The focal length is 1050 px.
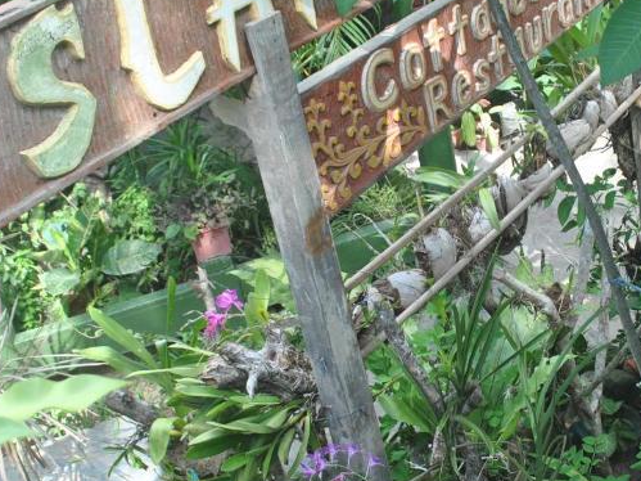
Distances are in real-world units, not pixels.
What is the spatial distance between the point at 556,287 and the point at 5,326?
2.78 metres

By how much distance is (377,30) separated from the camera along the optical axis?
512cm

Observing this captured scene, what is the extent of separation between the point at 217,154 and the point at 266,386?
319cm

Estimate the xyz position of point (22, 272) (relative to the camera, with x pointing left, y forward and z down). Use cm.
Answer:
(138, 505, 14)

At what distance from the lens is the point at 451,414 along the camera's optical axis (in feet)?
8.21

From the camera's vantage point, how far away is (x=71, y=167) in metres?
1.65

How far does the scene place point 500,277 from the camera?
2936 millimetres

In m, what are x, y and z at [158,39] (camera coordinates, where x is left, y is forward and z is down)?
(0.26, 1.74, -0.33)

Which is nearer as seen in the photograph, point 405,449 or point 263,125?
point 263,125

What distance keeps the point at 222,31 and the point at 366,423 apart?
0.90 metres

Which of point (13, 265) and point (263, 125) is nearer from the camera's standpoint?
point (263, 125)

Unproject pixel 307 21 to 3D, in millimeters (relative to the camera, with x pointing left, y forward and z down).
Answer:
(24, 2012, -421)

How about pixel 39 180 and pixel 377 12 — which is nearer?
pixel 39 180

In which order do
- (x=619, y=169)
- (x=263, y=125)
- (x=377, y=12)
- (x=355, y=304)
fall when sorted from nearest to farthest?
(x=263, y=125), (x=355, y=304), (x=619, y=169), (x=377, y=12)

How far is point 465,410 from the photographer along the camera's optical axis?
2.61 m

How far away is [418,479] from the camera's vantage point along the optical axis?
7.91 feet

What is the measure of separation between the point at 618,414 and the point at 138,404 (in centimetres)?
180

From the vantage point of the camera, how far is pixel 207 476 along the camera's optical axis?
249 cm

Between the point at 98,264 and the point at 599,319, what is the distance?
2549 millimetres

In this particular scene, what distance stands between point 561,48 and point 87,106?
328cm

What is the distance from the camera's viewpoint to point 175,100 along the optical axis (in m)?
1.77

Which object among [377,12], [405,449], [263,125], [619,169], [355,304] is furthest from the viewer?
[377,12]

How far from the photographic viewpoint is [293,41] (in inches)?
78.3
